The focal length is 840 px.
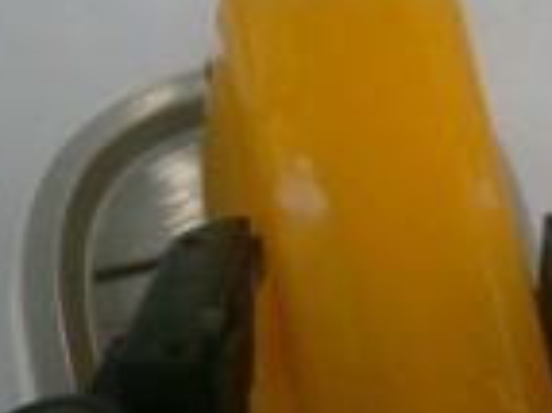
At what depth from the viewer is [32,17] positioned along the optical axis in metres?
0.20

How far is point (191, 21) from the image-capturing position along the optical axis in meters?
0.20

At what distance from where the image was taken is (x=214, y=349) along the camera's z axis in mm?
76

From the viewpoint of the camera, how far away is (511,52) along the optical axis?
199mm

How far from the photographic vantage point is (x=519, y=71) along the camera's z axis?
0.20 m
